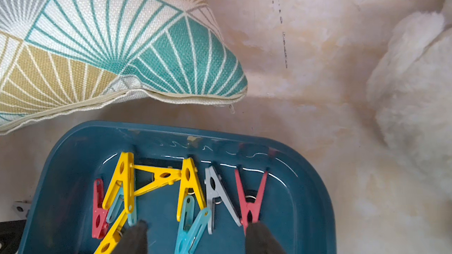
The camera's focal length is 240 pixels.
Fill the blank with right or left so the sentence is incorrect for the camera view: 'The gripper is not to the ___ of the yellow clothespin located at (x=116, y=227).'

right

If the light blue clothespin located at (x=192, y=228) slid into the yellow clothespin located at (x=116, y=227), which way would the yellow clothespin located at (x=116, y=227) get knocked from the camera's view, right or left?

left

